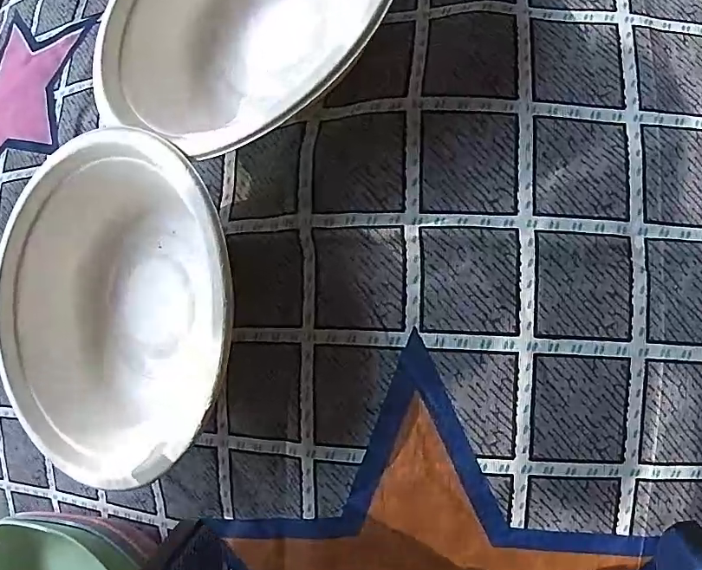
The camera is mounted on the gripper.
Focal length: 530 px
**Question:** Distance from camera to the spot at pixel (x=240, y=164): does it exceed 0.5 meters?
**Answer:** no

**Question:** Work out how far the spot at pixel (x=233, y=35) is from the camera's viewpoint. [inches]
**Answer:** 9.8 inches

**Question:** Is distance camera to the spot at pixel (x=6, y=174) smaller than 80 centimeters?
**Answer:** yes

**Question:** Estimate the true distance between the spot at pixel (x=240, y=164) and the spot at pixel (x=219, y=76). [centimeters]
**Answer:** 5.0 centimeters

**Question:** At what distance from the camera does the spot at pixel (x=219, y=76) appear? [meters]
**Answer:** 0.247 meters

